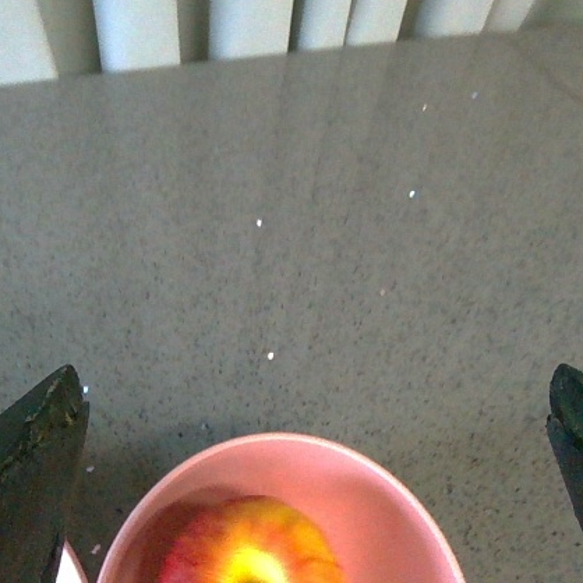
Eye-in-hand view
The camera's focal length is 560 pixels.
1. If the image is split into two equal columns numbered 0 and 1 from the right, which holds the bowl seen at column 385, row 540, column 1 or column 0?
Column 0.
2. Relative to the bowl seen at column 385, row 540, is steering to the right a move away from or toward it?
Toward.
